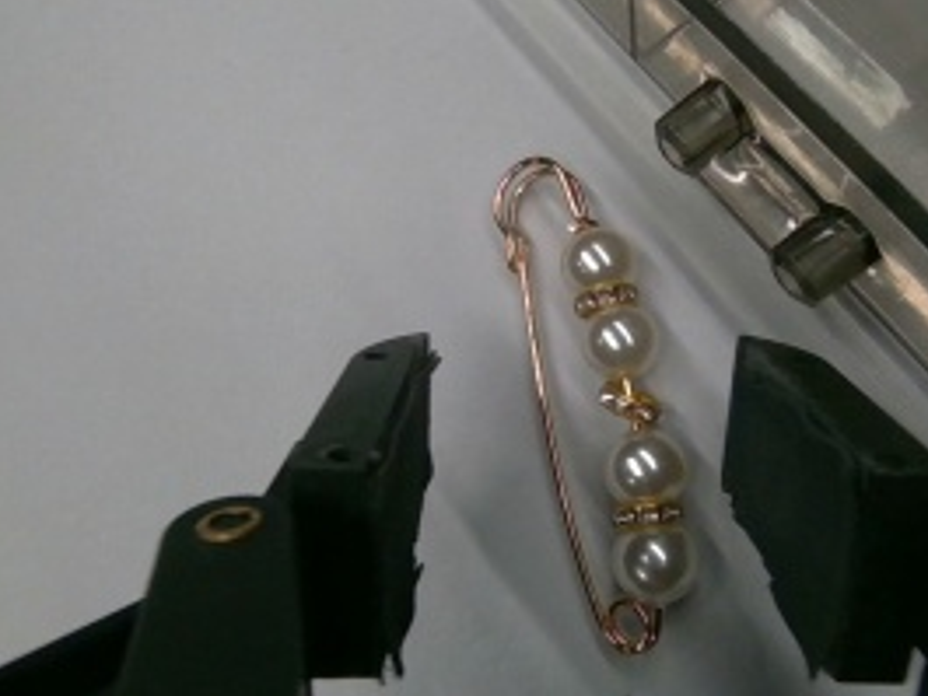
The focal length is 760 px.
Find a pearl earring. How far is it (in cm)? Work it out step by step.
Pixel: (646, 463)
Opposite edges: (551, 161), (656, 642)
Apparent size = √((656 - 551)² + (642 - 161)²) = 492 px
True size ≈ 7.7 cm
Depth = focal length · true size / apparent size = 760 · 7.7 / 492 = 11.9 cm
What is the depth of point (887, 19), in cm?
12.5
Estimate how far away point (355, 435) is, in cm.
7.4
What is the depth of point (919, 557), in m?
0.068
